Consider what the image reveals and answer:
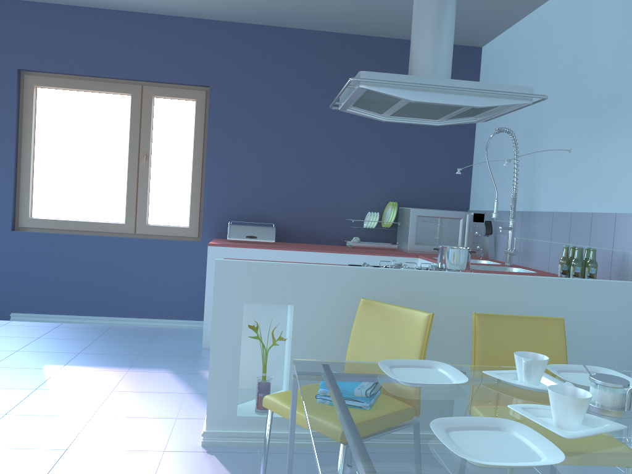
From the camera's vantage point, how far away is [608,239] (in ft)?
9.19

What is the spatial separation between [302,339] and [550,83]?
2385 millimetres

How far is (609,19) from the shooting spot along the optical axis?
115 inches

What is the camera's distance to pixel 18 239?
432 cm

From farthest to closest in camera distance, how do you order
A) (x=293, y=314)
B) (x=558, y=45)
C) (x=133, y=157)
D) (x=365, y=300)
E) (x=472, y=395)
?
(x=133, y=157)
(x=558, y=45)
(x=293, y=314)
(x=365, y=300)
(x=472, y=395)

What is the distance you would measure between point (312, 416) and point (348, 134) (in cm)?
360

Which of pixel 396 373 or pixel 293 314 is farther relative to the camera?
pixel 293 314

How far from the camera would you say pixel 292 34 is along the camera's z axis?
14.6 feet

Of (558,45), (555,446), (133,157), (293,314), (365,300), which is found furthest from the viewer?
(133,157)

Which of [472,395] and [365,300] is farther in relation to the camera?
[365,300]

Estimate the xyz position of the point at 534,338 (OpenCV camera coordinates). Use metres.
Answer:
(0.80, 0.37, 2.00)

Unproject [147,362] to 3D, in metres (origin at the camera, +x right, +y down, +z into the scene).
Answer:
(-1.07, 0.80, 3.48)

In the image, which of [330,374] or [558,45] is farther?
[558,45]

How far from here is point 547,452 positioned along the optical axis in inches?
41.2

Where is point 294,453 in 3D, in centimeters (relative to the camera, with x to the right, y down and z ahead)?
(-9, 92, 232)

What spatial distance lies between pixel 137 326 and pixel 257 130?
187 centimetres

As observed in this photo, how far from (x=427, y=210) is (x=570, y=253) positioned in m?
1.56

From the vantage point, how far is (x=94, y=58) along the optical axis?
430cm

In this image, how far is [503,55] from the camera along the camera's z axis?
166 inches

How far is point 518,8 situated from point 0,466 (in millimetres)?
3909

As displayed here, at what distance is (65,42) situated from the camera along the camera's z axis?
427 cm

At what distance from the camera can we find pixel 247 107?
4.45 meters

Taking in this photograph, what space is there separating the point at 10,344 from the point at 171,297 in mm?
1202
